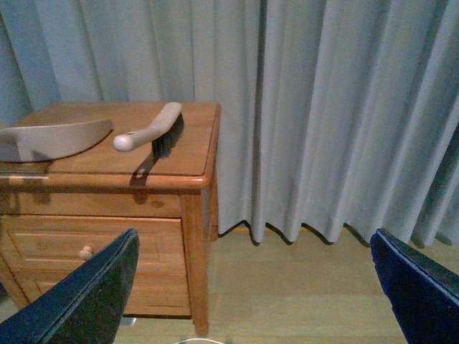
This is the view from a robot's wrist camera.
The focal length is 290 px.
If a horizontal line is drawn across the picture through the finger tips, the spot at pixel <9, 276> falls below it.
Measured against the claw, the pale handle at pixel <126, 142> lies left.
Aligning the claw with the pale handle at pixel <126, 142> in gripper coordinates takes 13.5 centimeters left and 7.1 centimeters down.
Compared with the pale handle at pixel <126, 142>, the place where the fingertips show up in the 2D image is lower.
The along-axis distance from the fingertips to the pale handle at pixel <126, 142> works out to 24.8 centimeters.
